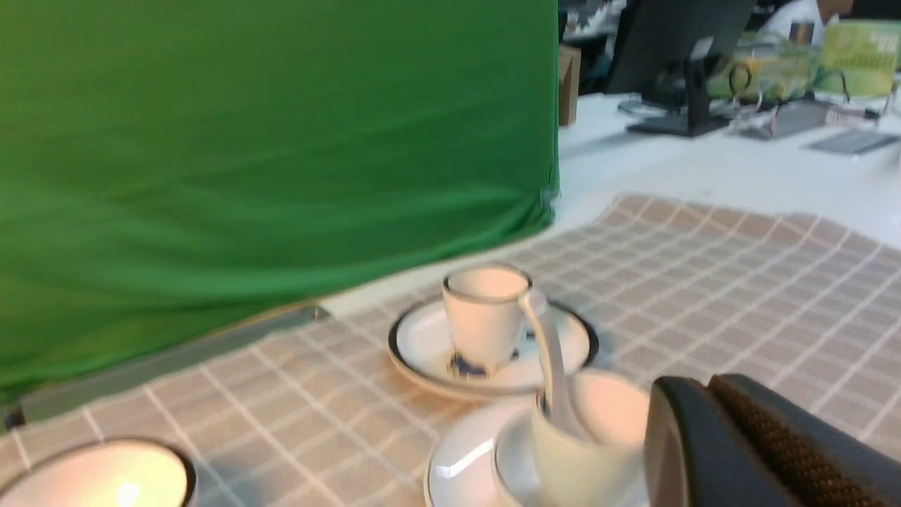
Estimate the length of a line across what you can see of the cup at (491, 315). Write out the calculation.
True size: about 9.3 cm
Endpoints: (483, 265), (501, 367)
Size in pixels = sqrt((501 - 483)^2 + (367 - 265)^2) = 104 px
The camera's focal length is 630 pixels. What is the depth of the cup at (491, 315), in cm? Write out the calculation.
Depth = focal length * true size / size in pixels = 630 * 9.3 / 104 = 56.3 cm
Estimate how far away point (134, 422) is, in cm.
50.6
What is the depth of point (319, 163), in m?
0.67
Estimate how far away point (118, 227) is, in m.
0.56
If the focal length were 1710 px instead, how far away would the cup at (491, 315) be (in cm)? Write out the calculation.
Depth = focal length * true size / size in pixels = 1710 * 9.3 / 104 = 152.9 cm
